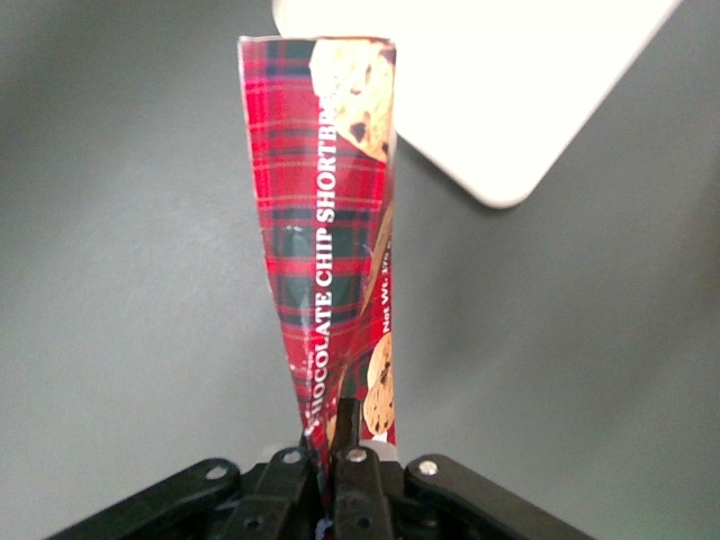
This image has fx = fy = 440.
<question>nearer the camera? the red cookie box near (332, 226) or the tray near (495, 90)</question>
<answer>The red cookie box</answer>
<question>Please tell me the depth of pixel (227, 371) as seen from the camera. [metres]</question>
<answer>0.399 metres</answer>
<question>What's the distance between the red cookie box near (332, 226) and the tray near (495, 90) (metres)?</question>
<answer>0.342 metres</answer>
